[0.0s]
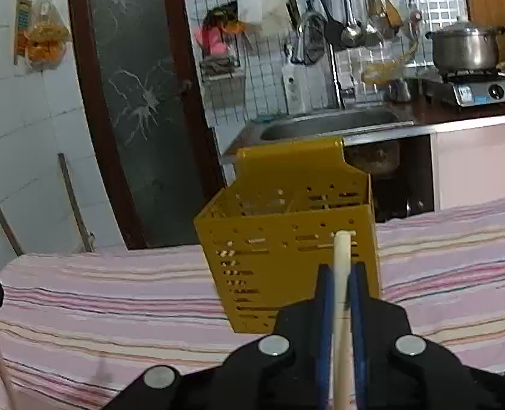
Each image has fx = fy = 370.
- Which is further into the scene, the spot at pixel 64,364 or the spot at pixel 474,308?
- the spot at pixel 64,364
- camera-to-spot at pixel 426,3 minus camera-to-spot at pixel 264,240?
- 94.6cm
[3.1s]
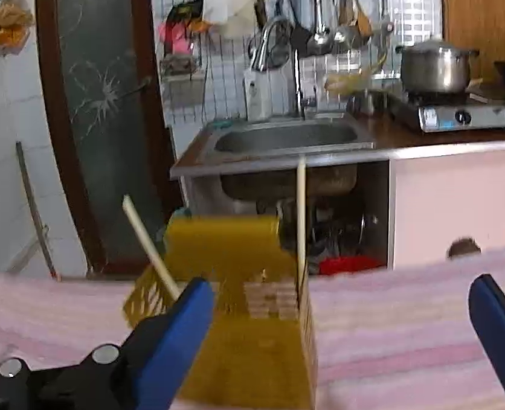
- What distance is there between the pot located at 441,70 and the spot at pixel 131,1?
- 125.7cm
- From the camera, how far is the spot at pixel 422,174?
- 102.2cm
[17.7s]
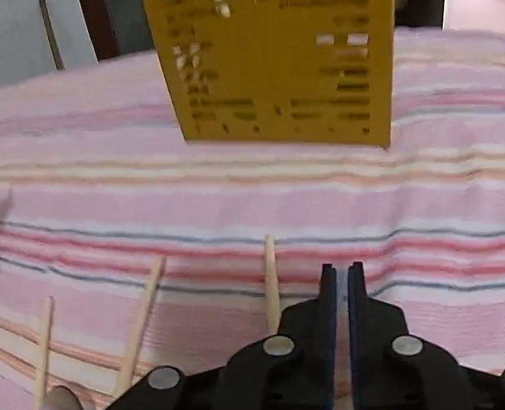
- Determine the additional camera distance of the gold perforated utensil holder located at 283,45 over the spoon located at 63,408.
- 6.2cm
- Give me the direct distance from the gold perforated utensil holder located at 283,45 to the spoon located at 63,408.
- 22.1cm
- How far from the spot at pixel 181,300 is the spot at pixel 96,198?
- 11.2cm
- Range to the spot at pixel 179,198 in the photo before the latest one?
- 171.1cm
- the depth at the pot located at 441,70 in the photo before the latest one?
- 100.0cm
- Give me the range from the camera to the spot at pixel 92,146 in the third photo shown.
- 29.2cm
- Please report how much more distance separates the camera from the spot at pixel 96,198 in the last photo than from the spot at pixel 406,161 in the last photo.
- 3.5cm
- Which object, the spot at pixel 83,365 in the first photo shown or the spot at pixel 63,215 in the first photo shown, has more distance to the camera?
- the spot at pixel 63,215 in the first photo shown
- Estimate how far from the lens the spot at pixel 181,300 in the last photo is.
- 17.4cm
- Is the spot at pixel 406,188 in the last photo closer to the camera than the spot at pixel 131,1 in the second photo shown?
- yes
